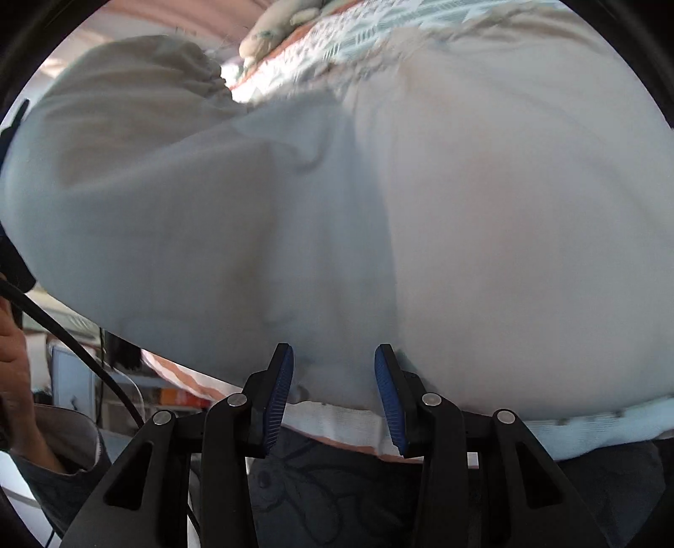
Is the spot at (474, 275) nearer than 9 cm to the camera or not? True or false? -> False
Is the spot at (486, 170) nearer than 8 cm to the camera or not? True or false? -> False
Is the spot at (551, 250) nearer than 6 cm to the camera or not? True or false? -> False
